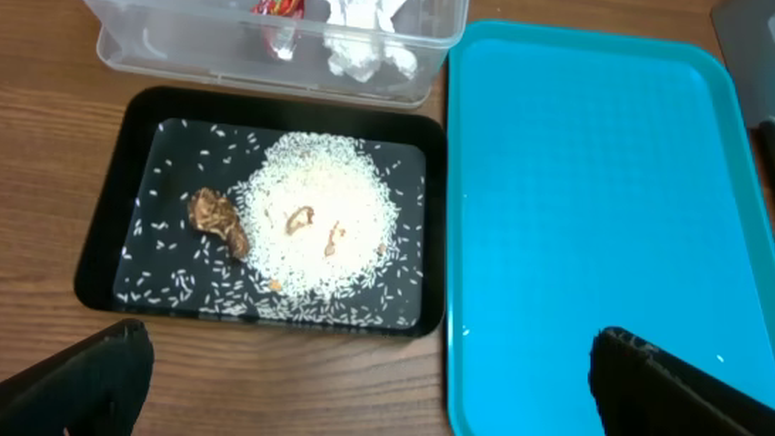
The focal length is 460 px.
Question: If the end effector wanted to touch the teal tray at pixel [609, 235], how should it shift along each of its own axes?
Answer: 21.4 centimetres right, 15.5 centimetres down, 28.3 centimetres forward

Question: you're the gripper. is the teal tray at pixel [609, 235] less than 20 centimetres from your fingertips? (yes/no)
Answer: no

